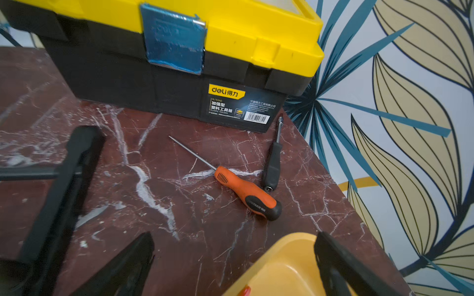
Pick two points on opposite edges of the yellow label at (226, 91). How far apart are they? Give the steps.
Actual size: about 5.3 cm
Edges: (208, 88), (243, 95)
Apparent size = sqrt((243 - 208)^2 + (95 - 88)^2) = 36 px
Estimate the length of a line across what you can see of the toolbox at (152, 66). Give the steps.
Actual size: about 34.4 cm
Edges: (56, 66), (318, 66)
Apparent size = 318 - 56 = 262 px
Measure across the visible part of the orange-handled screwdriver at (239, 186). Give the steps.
Actual size: about 20.0 cm
Edges: (170, 135), (279, 216)
Apparent size = sqrt((279 - 170)^2 + (216 - 135)^2) = 136 px
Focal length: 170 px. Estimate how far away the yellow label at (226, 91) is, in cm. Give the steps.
Depth = focal length * actual size / apparent size = 170 * 5.3 / 36 = 25.0 cm
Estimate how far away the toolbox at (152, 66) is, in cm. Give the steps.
Depth = focal length * actual size / apparent size = 170 * 34.4 / 262 = 22.3 cm
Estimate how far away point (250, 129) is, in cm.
31.1
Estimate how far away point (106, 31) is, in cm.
18.1
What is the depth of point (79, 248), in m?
0.171
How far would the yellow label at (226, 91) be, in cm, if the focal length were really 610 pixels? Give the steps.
Depth = focal length * actual size / apparent size = 610 * 5.3 / 36 = 89.8 cm
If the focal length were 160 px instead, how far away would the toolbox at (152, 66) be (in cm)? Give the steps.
Depth = focal length * actual size / apparent size = 160 * 34.4 / 262 = 21.0 cm
